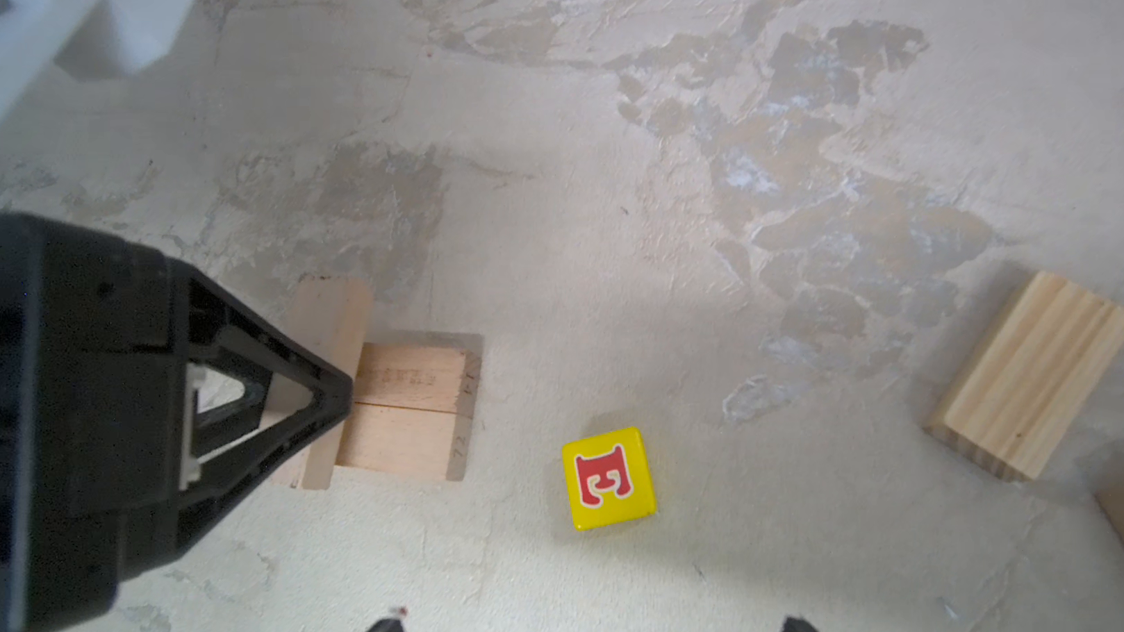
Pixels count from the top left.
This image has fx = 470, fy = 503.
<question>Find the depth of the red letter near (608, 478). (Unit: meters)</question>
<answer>About 0.16 meters.</answer>
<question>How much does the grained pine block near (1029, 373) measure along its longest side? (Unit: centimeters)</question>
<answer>About 6 centimeters.</answer>
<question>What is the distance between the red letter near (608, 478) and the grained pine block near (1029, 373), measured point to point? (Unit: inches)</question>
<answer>About 5 inches.</answer>
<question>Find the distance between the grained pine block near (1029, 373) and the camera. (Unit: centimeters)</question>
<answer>About 15 centimeters.</answer>
